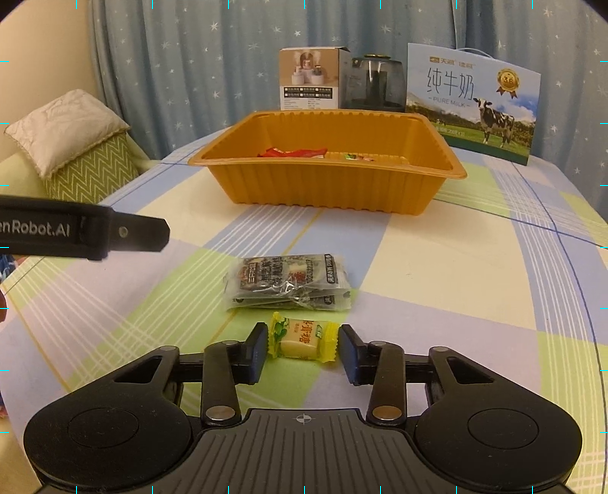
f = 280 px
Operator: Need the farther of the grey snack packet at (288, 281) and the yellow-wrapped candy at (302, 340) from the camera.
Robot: the grey snack packet
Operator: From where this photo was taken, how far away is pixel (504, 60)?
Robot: roughly 16.4 inches
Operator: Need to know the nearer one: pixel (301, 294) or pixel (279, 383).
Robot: pixel (279, 383)
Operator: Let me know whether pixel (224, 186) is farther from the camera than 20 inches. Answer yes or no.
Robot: no
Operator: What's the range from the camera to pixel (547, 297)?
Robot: roughly 7.1 inches
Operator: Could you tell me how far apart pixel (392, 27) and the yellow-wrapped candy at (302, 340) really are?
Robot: roughly 33.1 inches
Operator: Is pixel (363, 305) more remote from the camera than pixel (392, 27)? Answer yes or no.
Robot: no
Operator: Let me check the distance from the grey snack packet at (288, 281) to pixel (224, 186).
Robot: roughly 6.5 inches
